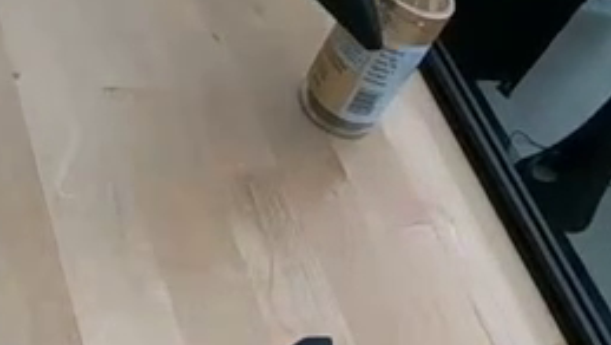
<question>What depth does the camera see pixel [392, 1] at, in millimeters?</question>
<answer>Approximately 451 mm.</answer>
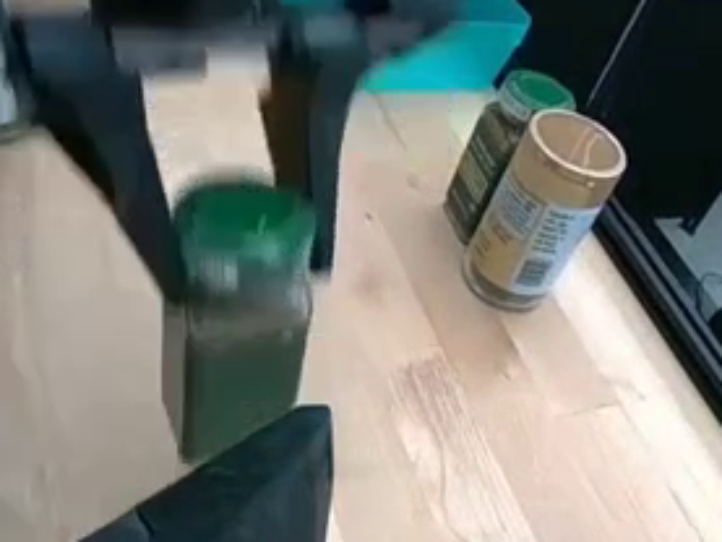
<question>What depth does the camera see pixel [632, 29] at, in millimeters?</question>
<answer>Approximately 1606 mm.</answer>
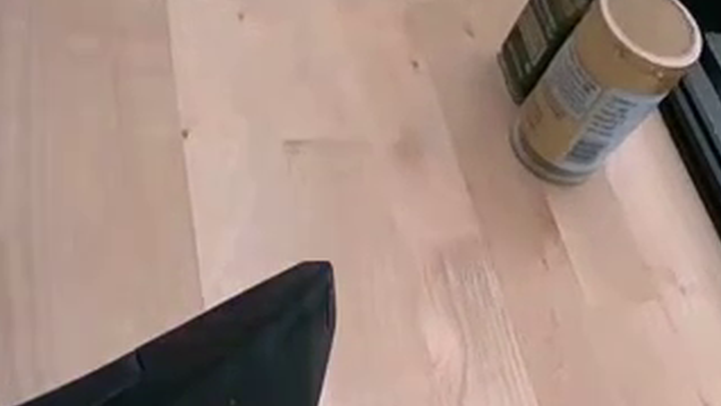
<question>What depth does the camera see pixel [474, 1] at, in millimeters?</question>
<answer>Approximately 478 mm.</answer>
